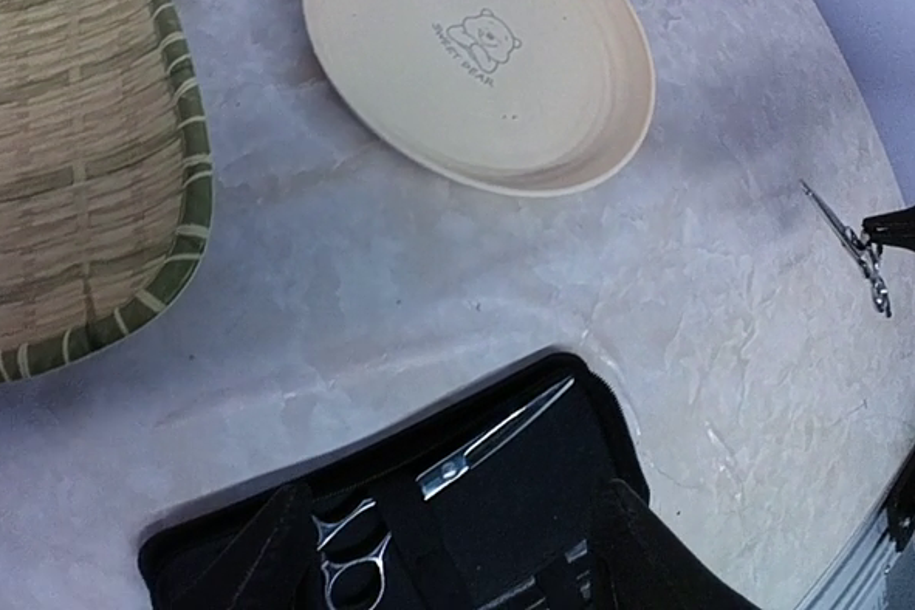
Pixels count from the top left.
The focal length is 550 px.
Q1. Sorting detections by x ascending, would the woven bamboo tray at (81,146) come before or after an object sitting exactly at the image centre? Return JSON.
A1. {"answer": "before"}

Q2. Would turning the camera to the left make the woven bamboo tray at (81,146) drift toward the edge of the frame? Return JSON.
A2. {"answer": "no"}

